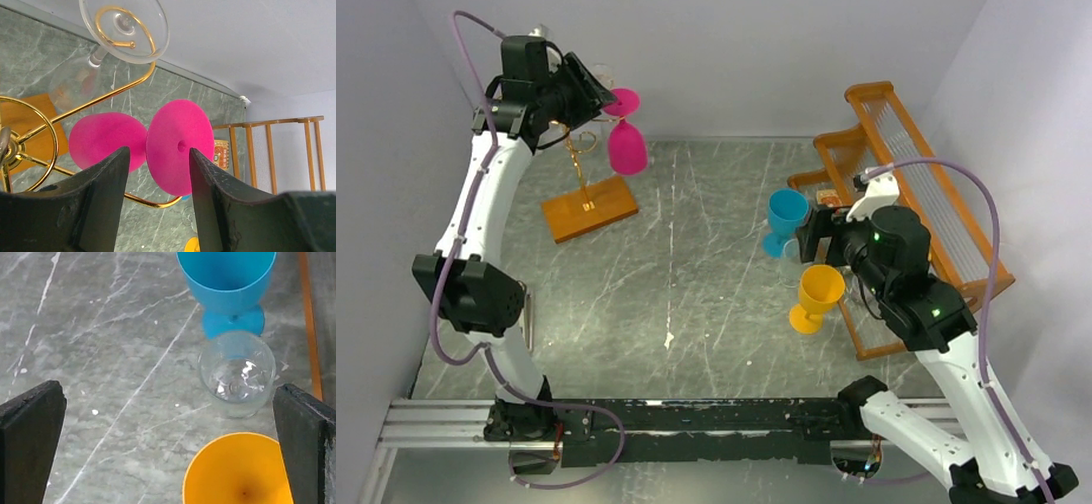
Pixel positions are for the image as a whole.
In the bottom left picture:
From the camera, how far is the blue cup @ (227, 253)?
37.8 cm
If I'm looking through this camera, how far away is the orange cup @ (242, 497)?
37.5 cm
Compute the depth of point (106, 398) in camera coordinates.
48.0 cm
